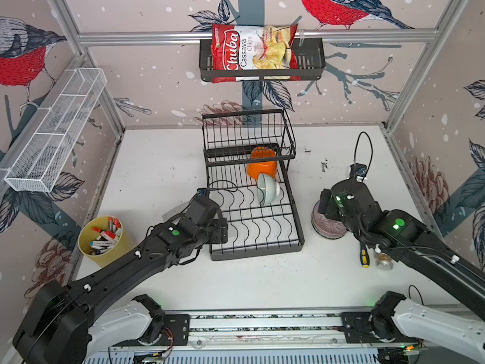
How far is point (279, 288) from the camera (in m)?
0.826
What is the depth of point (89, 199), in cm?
105.5
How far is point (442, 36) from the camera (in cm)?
92.5
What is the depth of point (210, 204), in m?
0.667
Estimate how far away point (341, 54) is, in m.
1.034
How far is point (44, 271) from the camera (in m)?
0.802
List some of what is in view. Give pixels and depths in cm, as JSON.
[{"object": "white wire mesh shelf", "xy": [71, 103], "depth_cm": 87.4}, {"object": "red cassava chips bag", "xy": [233, 46], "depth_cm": 88.7}]
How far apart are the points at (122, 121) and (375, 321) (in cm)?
115.0
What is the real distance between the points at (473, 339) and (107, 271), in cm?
63.6
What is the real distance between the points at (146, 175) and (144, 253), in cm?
57.7
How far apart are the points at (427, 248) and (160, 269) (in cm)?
48.8
